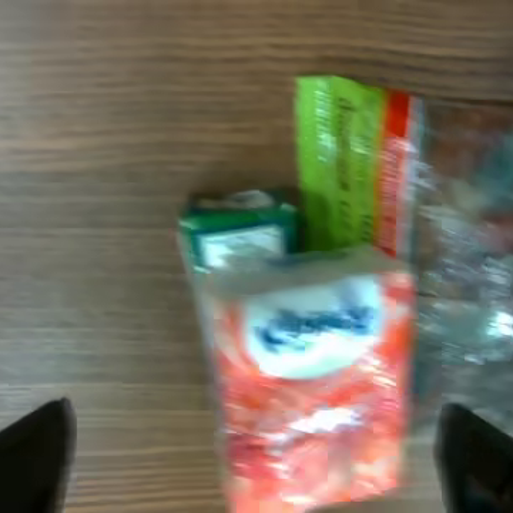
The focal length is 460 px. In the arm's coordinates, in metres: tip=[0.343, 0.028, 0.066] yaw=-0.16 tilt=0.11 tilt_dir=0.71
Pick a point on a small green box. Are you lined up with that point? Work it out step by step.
Small green box: pixel (237, 227)
Where the gripper would land: (248, 368)
Gap right in the image ≈ -0.002 m
Gap up in the image ≈ 0.028 m
Image right, in the arm's axes = (cos(yaw), sin(yaw)) = (cos(-0.16), sin(-0.16)) = (0.987, -0.159)
Image up, in the arm's axes = (-sin(yaw), cos(yaw)) = (0.159, 0.987)
Move = gap right * image right + gap up * image up = -0.002 * (0.987, -0.159) + 0.028 * (0.159, 0.987) = (0.002, 0.028) m
New position = tip + move = (0.343, 0.028) + (0.002, 0.028) = (0.345, 0.056) m
Length of the move = sqrt(0.002^2 + 0.028^2) = 0.028 m
Lined up (within 0.02 m)? 0.028 >= 0.02, so no
